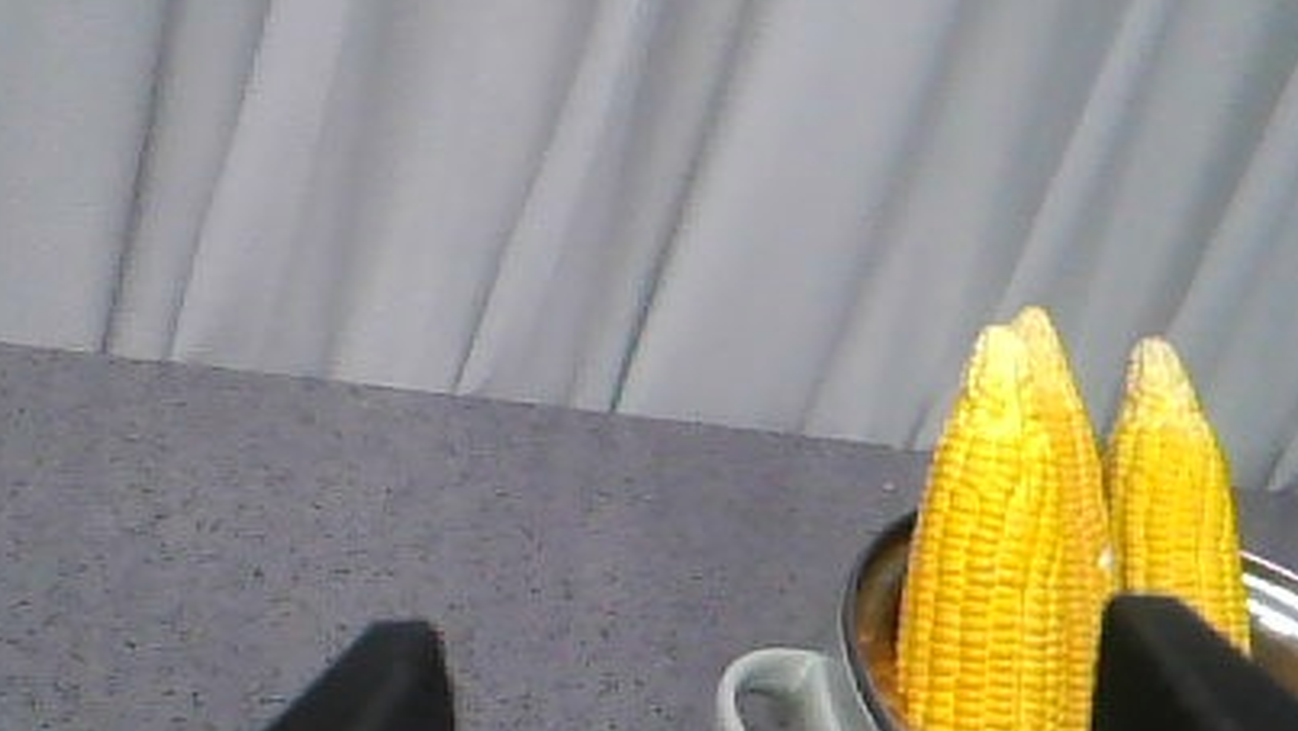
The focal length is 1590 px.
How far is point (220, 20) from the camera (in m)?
0.681
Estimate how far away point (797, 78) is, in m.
0.760
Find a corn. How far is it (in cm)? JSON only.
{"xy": [1167, 465], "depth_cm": 51.9}
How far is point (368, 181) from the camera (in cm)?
73.3
